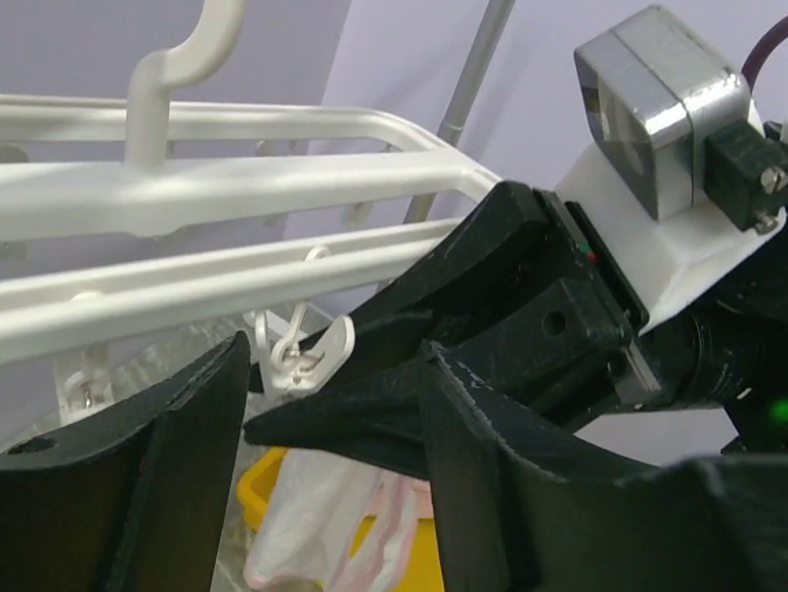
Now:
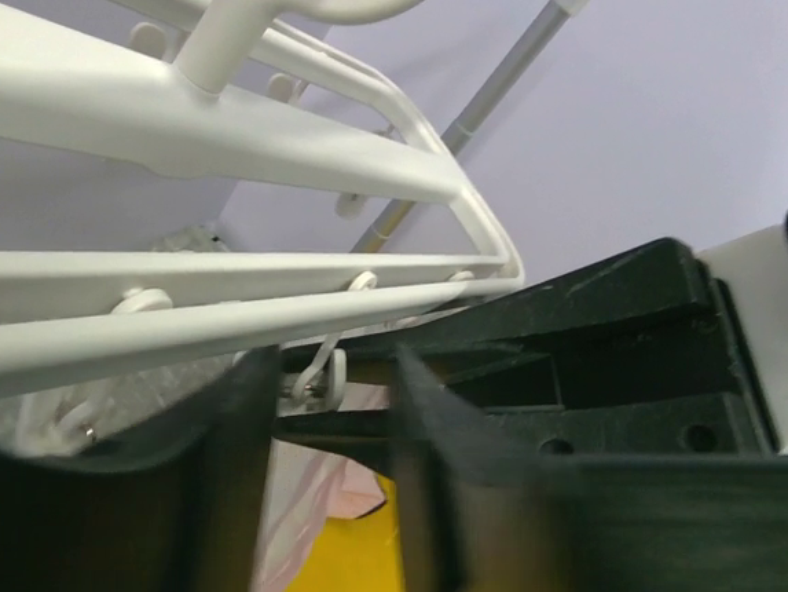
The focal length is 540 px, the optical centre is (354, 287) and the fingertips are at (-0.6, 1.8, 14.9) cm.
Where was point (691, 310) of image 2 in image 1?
[536, 229]
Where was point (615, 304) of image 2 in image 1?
[478, 249]
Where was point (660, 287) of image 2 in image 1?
[503, 220]
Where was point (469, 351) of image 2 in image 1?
[384, 327]
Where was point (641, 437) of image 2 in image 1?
[517, 341]
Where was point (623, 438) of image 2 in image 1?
[505, 348]
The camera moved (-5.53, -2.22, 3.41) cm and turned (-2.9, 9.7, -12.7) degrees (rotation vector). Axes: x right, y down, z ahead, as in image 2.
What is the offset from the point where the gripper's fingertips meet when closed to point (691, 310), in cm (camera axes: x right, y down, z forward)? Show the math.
Match in image 1: (536, 229)
Lens distortion: small
Corrected for the turn = (536, 229) rotated by (2.9, -9.7, 12.7) degrees = (451, 235)
Parallax in x = 451 - 691 = -240 px
Pixels from centre = 451 - 354 = 97 px
Depth = (focal length * move right - pixels from centre * move ahead) / parallax = (540 * (-5.53) - 97 * 3.41) / (-240) = (-2986.2 - 330.77) / (-240) = -3316.97 / (-240) = 13.8 cm
Right of the camera = (x - centre x) * depth / focal length = (691 - 354) * 13.8 / 540 = 8.6 cm
Down from the camera = (y - centre y) * depth / focal length = (310 - 287) * 13.8 / 540 = 0.6 cm
Offset = (right, down, depth) - fingertips = (8.6, 0.6, 13.8) - (-0.6, 1.8, 14.9) = (9.2, -1.2, -1.1) cm
Is that point where the fingertips would close? no
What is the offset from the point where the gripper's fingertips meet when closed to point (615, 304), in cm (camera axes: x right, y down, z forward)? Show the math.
Match in image 1: (478, 249)
Lens distortion: small
Corrected for the turn = (478, 249) rotated by (2.9, -9.7, 12.7) degrees = (394, 241)
Parallax in x = 394 - 615 = -221 px
Pixels from centre = 394 - 354 = 40 px
Depth = (focal length * move right - pixels from centre * move ahead) / parallax = (540 * (-5.53) - 40 * 3.41) / (-221) = (-2986.2 - 136.4) / (-221) = -3122.6 / (-221) = 14.1 cm
Right of the camera = (x - centre x) * depth / focal length = (615 - 354) * 14.1 / 540 = 6.8 cm
Down from the camera = (y - centre y) * depth / focal length = (304 - 287) * 14.1 / 540 = 0.4 cm
Offset = (right, down, depth) - fingertips = (6.8, 0.4, 14.1) - (-0.6, 1.8, 14.9) = (7.4, -1.4, -0.8) cm
Is that point where the fingertips would close? no
